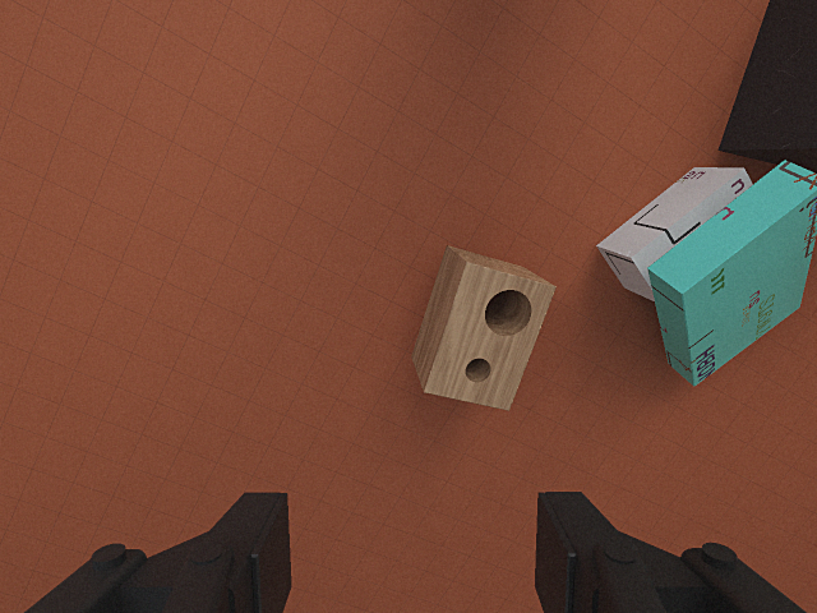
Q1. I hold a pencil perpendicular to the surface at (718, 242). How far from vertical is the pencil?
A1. Approx. 60°

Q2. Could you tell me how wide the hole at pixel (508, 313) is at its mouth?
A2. Approx. 2.3 cm

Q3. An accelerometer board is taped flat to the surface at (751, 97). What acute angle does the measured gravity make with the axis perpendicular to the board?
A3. Approx. 90°

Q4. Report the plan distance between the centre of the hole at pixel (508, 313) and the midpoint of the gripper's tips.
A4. Approx. 6.6 cm

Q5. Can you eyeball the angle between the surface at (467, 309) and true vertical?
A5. Approx. 90°

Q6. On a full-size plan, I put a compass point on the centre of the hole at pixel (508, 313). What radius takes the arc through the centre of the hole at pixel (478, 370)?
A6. Approx. 3.2 cm

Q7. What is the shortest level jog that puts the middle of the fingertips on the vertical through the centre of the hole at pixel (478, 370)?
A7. Approx. 5.8 cm

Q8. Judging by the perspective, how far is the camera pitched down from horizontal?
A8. Approx. 72°

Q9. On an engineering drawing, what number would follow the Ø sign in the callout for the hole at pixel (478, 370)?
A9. Approx. 1.3 cm

